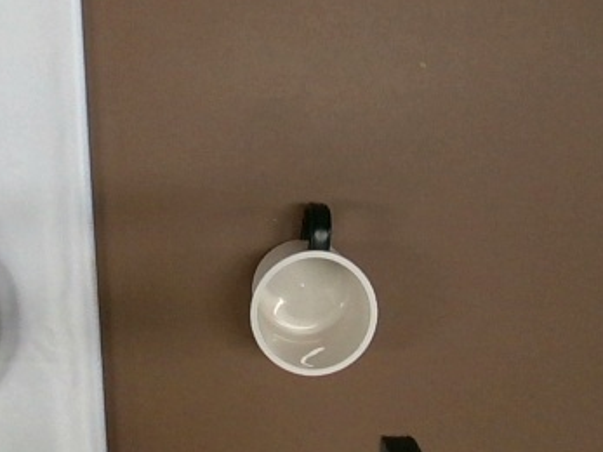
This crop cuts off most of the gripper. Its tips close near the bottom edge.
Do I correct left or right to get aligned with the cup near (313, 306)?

Going by the photo, right.

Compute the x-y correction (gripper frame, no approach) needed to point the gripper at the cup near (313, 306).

You'd move 9.0 cm to the right and 7.6 cm down.

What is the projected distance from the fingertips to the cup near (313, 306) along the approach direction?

Close to 41.3 cm.

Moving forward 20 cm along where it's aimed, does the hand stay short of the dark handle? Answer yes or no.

yes

